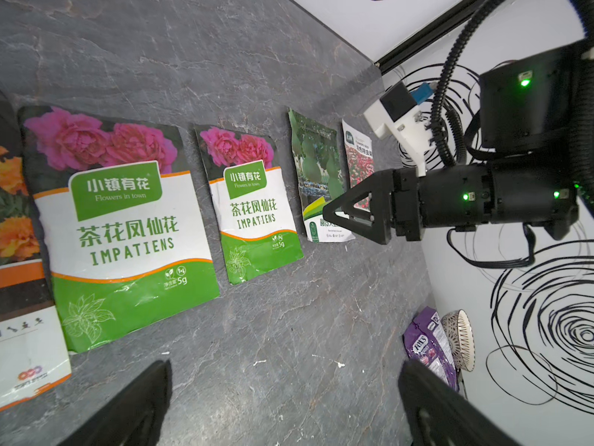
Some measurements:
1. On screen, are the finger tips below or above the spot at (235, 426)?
In the shot, the finger tips are above the spot at (235, 426).
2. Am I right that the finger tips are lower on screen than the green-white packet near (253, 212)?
Yes.
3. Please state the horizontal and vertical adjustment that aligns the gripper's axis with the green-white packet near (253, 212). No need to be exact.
Go 3 cm left and 2 cm down.
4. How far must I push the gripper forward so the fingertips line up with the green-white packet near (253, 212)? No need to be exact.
18 cm or so.
